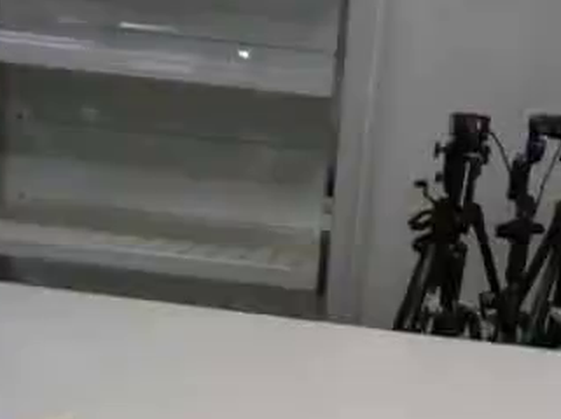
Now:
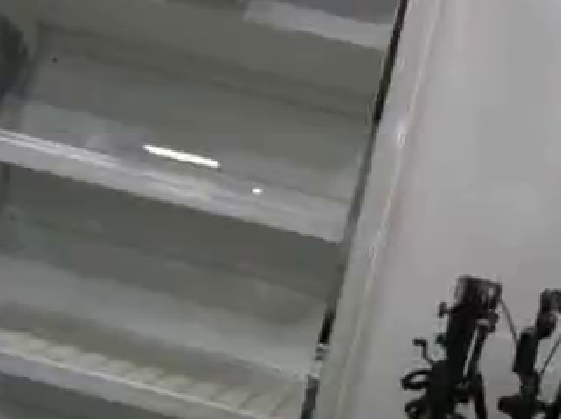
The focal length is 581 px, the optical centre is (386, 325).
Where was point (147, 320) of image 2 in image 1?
[165, 199]
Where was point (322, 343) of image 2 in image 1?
[328, 196]
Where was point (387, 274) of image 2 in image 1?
[382, 123]
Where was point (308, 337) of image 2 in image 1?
[315, 194]
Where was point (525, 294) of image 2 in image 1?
[519, 123]
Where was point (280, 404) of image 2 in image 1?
[299, 258]
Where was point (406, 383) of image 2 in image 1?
[413, 224]
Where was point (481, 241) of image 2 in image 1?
[471, 75]
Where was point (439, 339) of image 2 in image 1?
[438, 178]
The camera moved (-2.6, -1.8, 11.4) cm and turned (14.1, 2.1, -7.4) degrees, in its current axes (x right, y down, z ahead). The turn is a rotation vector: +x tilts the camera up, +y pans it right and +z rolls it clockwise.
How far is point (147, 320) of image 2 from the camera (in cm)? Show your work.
Match in image 1: (165, 199)
Lens distortion: small
With the camera's turn undone = (165, 199) rotated by (-14.1, -2.1, 7.4) degrees = (156, 315)
Shift in x = 156 − 147 = 9 px, too small to triangulate
Depth ≈ 136.7 cm
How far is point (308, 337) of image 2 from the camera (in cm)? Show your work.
Match in image 1: (315, 194)
Lens distortion: small
With the camera's turn undone = (315, 194) rotated by (-14.1, -2.1, 7.4) degrees = (303, 329)
Shift in y = 329 − 337 = -8 px, too small to triangulate
Depth ≈ 135.5 cm
